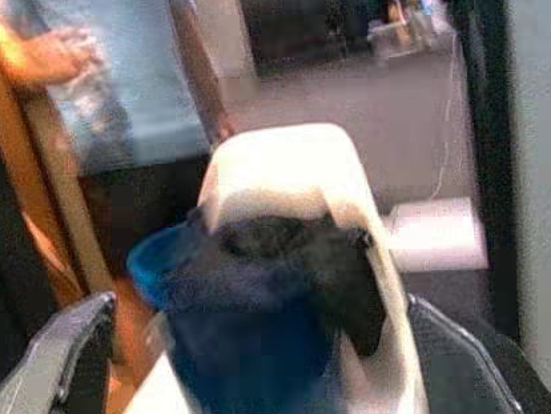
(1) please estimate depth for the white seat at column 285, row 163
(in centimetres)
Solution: 90.1 centimetres
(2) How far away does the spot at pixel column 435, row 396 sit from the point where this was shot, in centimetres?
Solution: 10.3 centimetres
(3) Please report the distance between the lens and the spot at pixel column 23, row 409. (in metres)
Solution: 0.071 metres
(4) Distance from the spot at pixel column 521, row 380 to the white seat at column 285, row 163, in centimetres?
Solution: 82.3 centimetres
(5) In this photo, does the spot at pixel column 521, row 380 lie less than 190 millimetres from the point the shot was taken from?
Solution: Yes
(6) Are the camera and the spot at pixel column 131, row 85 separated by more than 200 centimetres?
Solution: No
